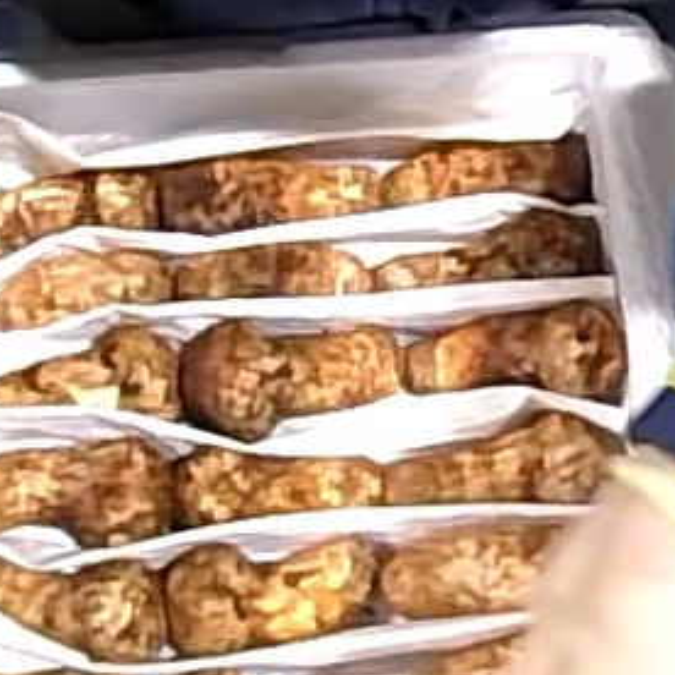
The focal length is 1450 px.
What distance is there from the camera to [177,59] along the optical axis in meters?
0.42

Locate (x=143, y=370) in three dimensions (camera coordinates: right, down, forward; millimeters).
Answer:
(-55, 9, 412)

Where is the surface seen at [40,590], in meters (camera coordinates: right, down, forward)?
(-0.078, 0.065, 0.389)

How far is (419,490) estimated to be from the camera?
1.301ft

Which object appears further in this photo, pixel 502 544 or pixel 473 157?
pixel 473 157

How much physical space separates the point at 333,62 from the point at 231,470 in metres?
0.12

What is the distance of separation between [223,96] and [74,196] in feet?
0.17

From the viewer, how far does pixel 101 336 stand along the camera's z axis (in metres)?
0.43

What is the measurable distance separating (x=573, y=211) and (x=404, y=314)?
6.0 cm

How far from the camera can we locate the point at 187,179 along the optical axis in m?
0.43

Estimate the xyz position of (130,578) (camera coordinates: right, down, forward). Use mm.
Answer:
(-54, 62, 386)

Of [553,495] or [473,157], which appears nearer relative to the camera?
[553,495]

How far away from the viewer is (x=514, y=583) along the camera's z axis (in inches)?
15.00

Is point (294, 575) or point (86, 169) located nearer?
point (294, 575)

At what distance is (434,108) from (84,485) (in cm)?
14.3

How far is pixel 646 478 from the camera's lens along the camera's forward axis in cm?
27.3

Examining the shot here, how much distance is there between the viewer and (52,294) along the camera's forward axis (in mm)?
423

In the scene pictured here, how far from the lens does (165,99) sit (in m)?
0.42

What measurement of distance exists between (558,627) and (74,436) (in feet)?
0.59

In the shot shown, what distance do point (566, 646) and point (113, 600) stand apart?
5.77 inches

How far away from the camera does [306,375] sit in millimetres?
408
